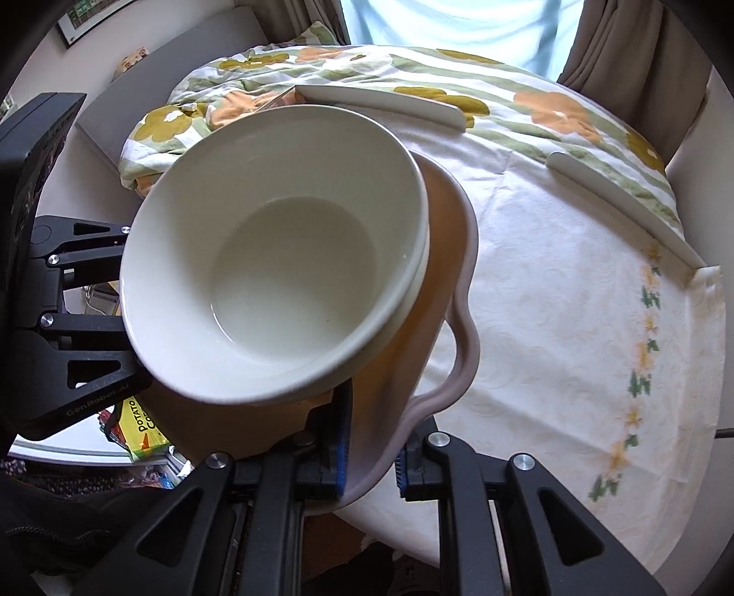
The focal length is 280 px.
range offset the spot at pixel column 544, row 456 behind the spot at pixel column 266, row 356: 4.5 centimeters
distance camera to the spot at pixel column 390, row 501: 16.3 centimeters
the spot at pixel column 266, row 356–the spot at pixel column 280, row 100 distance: 39.6 centimeters
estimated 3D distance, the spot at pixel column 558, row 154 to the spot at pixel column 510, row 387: 25.3 centimeters
